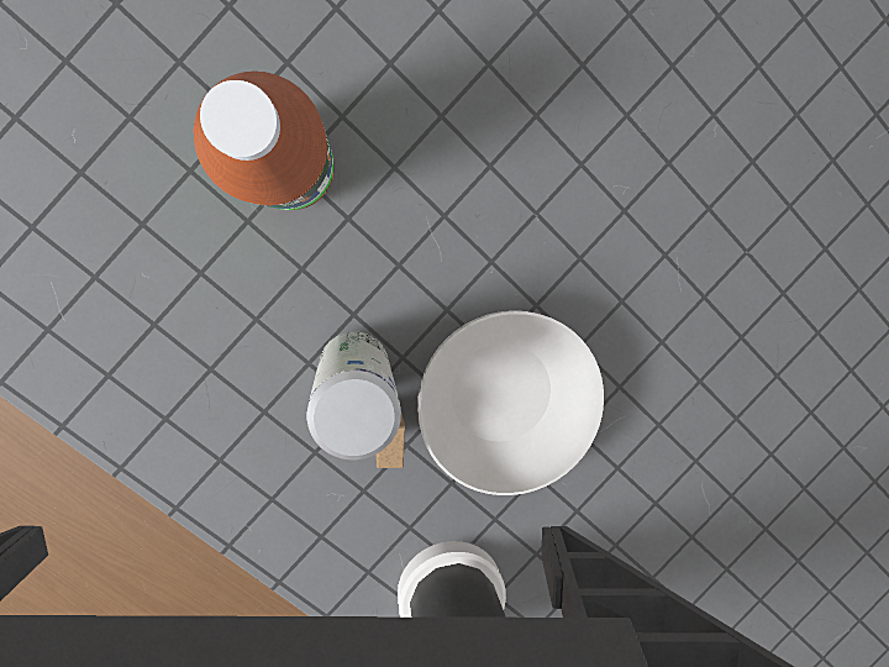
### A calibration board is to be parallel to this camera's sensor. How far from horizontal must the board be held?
13°

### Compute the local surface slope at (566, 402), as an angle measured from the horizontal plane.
32°

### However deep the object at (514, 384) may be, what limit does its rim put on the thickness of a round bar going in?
13.9 cm

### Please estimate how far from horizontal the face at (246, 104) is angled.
0°

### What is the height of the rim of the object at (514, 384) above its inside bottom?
3.6 cm

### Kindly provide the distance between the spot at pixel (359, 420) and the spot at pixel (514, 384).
17.9 cm

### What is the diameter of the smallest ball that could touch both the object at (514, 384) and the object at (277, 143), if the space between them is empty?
13.4 cm

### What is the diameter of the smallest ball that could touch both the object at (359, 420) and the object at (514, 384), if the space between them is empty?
2.2 cm

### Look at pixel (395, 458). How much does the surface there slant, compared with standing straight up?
89°

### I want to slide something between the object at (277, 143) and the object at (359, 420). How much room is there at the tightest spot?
9.7 cm

